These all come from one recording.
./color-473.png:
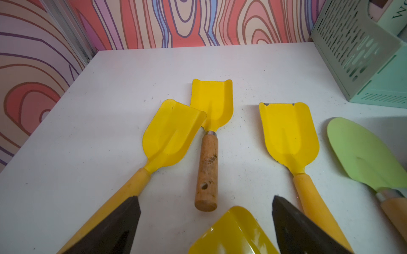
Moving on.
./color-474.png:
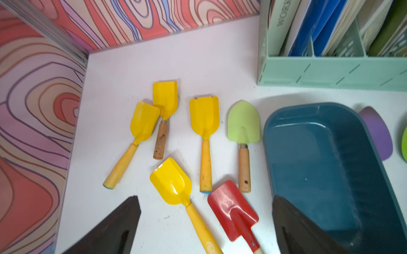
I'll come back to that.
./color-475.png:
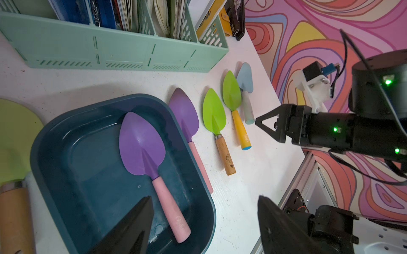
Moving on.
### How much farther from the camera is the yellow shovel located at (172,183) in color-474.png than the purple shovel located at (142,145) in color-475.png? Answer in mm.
52 millimeters.

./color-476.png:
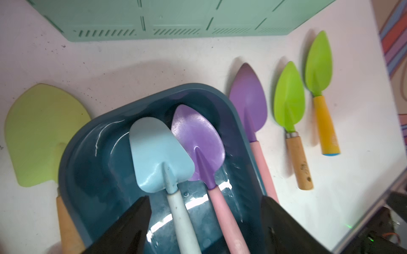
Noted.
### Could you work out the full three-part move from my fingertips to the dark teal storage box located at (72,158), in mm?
Left by 105 millimeters, then up by 14 millimeters, then forward by 28 millimeters.

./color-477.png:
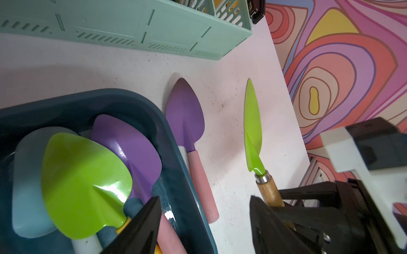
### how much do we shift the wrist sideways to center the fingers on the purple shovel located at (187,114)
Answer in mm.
Left by 27 millimeters.

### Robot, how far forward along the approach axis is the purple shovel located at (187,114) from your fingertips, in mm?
159 millimeters.

